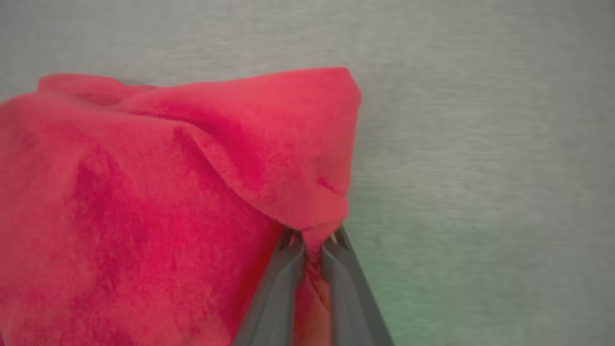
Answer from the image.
Please compute the straight-line distance between the surface at [519, 60] and the surface at [490, 90].
[A] 0.032 meters [B] 0.016 meters
Answer: [A] 0.032 meters
The surface at [519, 60] is how far from the camera?
[A] 0.037 meters [B] 0.092 meters [C] 0.145 meters [D] 0.058 meters
Answer: [C] 0.145 meters
What is the Euclidean distance between the surface at [517, 66] and the surface at [517, 75]?
Answer: 0.008 meters
How far does the surface at [517, 75] lie from the point of view of this shot?
[A] 0.141 meters [B] 0.261 meters
Answer: [A] 0.141 meters
how far away is the surface at [490, 90] from the camera in this shot
[A] 0.140 meters [B] 0.067 meters [C] 0.294 meters
Answer: [A] 0.140 meters
does the surface at [517, 66] exceed 0.086 meters in distance from the camera
[A] Yes [B] No
Answer: [A] Yes
